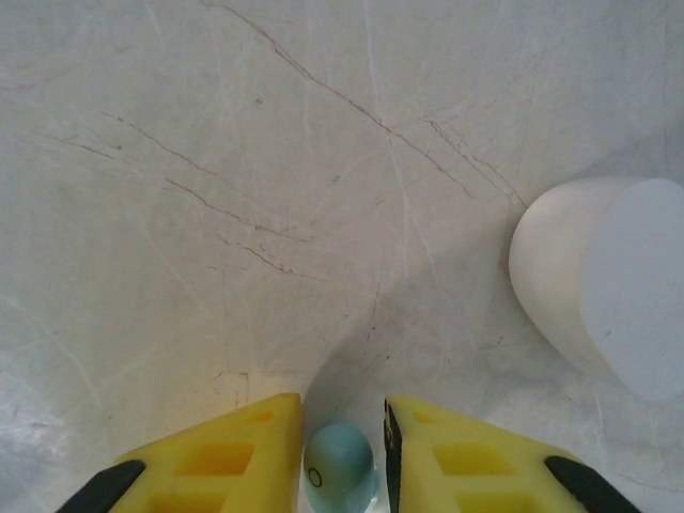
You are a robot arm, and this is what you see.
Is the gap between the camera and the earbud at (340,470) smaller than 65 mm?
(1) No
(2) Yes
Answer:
1
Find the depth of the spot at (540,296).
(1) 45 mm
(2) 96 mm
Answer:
2
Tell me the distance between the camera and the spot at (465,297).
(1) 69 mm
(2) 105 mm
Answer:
2
